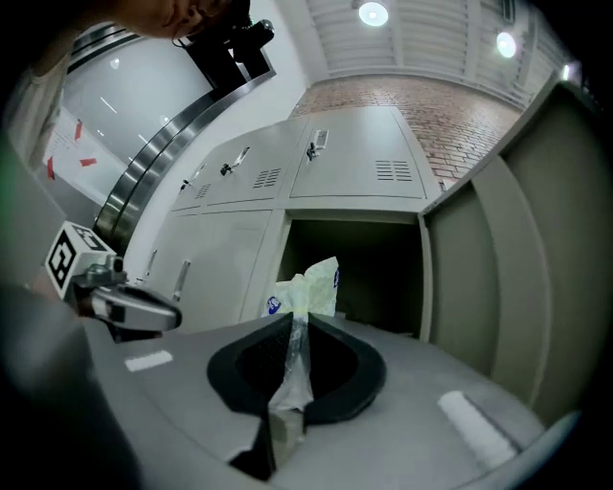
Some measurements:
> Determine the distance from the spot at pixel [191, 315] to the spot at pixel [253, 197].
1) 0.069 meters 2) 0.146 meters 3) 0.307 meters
3) 0.307 meters
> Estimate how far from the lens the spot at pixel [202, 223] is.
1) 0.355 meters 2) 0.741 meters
1) 0.355 meters
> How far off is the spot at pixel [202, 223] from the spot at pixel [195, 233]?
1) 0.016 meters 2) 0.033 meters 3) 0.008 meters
2) 0.033 meters
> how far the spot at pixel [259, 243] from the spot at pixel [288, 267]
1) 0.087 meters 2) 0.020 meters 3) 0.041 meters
1) 0.087 meters
